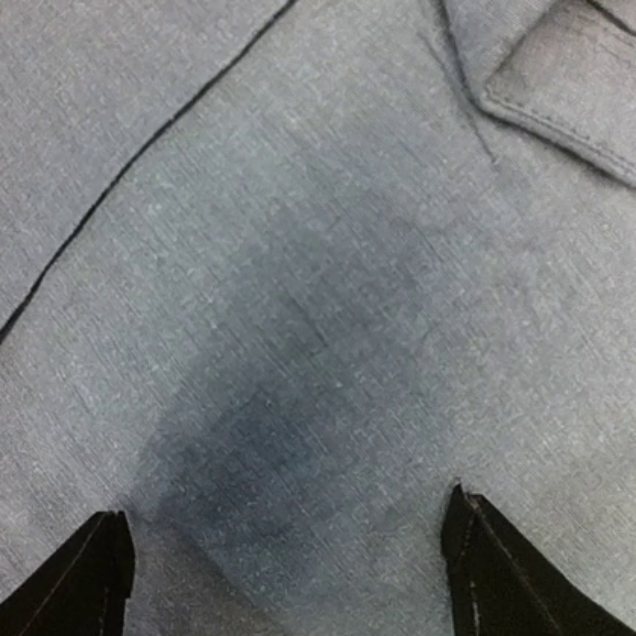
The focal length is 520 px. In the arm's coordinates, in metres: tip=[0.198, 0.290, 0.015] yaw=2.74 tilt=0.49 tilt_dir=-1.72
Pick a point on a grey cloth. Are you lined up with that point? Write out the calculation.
Grey cloth: pixel (261, 263)
Spot straight below the gripper: (285, 532)
Error right in the image ~ -0.005 m
Error up in the image ~ 0.055 m
Image right, in the arm's axes = (cos(yaw), sin(yaw)) = (cos(2.74), sin(2.74)) = (-0.920, 0.391)
Image up, in the arm's axes = (-sin(yaw), cos(yaw)) = (-0.391, -0.920)
Move = error right * image right + error up * image up = -0.005 * (-0.920, 0.391) + 0.055 * (-0.391, -0.920) = (-0.017, -0.053) m
Goal = tip + move = (0.198, 0.290) + (-0.017, -0.053) = (0.181, 0.237) m
Distance to move = sqrt((-0.017)**2 + (-0.053)**2) = 0.056 m
Lined up (within 0.02 m)? 0.056 >= 0.02, so no
